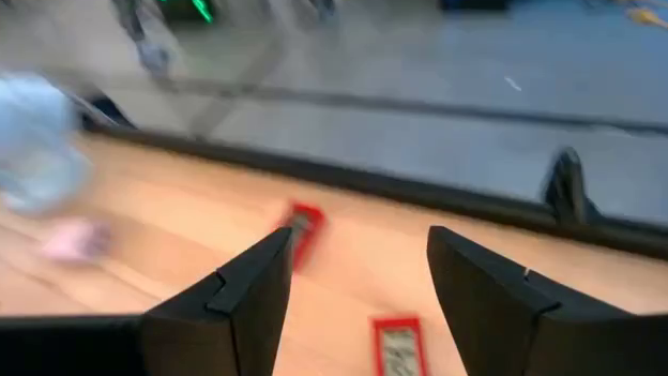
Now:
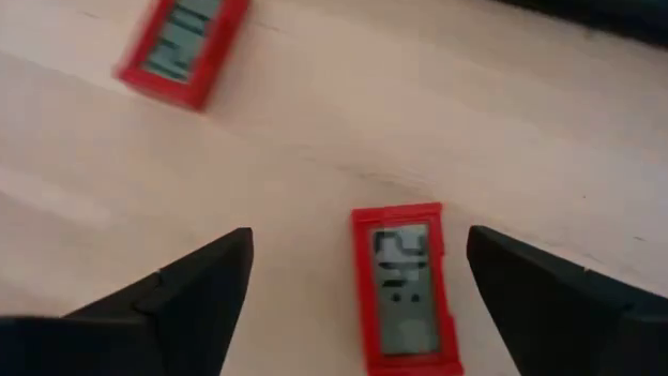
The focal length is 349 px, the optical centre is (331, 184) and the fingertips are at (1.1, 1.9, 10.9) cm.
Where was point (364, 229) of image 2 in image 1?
[378, 329]
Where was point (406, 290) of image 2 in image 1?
[402, 366]
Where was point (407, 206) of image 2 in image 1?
[400, 316]
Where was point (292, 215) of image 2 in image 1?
[342, 327]
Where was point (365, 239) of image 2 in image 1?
[378, 335]
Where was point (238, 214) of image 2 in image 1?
[315, 328]
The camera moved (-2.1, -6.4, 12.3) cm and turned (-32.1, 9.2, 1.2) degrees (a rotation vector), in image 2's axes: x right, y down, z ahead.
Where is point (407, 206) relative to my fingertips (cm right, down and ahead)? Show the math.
Match in image 1: (400, 316)
Lens distortion: small
Without the rotation = (400, 316) rotated by (32.1, -9.2, -1.2) degrees = (340, 112)
Disparity in y = 112 - 206 = -94 px
Pixels from centre = 112 - 184 = -72 px
Depth = (focal length × move down - pixels from centre × move ahead) / disparity = (349 × (-6.4) - (-72) × 12.3) / (-94) = (-2233.6 - (-885.6)) / (-94) = -1348 / (-94) = 14.3 cm
Right of the camera = (x - centre x) × depth / focal length = (407 - 331) × 14.3 / 349 = 3.1 cm
Down from the camera = (y - centre y) × depth / focal length = (206 - 184) × 14.3 / 349 = 0.9 cm
From the fingertips = (right, down, depth) - fingertips = (3.1, 0.9, 14.3) - (1.1, 1.9, 10.9) = (2.0, -1.0, 3.4) cm
Would the fingertips close on that exact spot? no
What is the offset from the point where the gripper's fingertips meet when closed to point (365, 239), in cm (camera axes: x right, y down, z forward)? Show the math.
Match in image 1: (378, 335)
Lens distortion: small
Without the rotation = (378, 335) rotated by (32.1, -9.2, -1.2) degrees = (320, 129)
Disparity in y = 129 - 239 = -110 px
Pixels from centre = 129 - 184 = -55 px
Depth = (focal length × move down - pixels from centre × move ahead) / disparity = (349 × (-6.4) - (-55) × 12.3) / (-110) = (-2233.6 - (-676.5)) / (-110) = -1557.1 / (-110) = 14.2 cm
Right of the camera = (x - centre x) × depth / focal length = (365 - 331) × 14.2 / 349 = 1.4 cm
Down from the camera = (y - centre y) × depth / focal length = (239 - 184) × 14.2 / 349 = 2.2 cm
From the fingertips = (right, down, depth) - fingertips = (1.4, 2.2, 14.2) - (1.1, 1.9, 10.9) = (0.3, 0.3, 3.3) cm
Would the fingertips close on that exact spot? no
